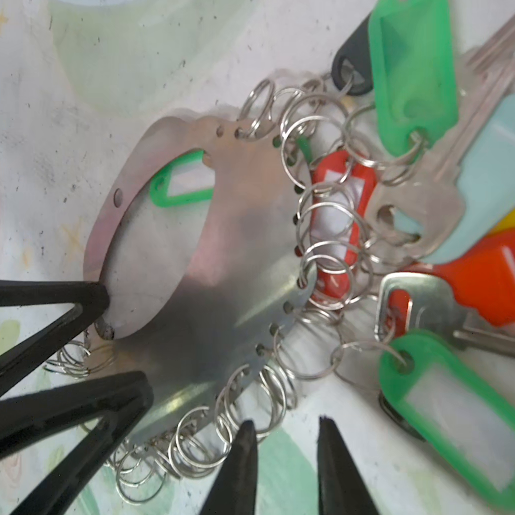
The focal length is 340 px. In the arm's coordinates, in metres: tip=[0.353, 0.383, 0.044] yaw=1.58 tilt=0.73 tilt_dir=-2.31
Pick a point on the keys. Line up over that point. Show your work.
Keys: at (424, 203)
Spot straight below the gripper: (325, 399)
Offset right in the image ≈ 0.033 m
Offset up in the image ≈ 0.062 m
Image right, in the arm's axes = (cos(yaw), sin(yaw)) = (cos(1.58), sin(1.58)) = (-0.009, 1.000)
Image up, in the arm's axes = (-sin(yaw), cos(yaw)) = (-1.000, -0.009)
Move = offset right · image right + offset up · image up = 0.033 · (-0.009, 1.000) + 0.062 · (-1.000, -0.009) = (-0.062, 0.032) m
Goal = tip + move = (0.353, 0.383) + (-0.062, 0.032) = (0.291, 0.415) m
Length of the move = √((-0.062)² + 0.032²) = 0.070 m
Already lined up (within 0.02 m)? 0.070 ≥ 0.02, so no
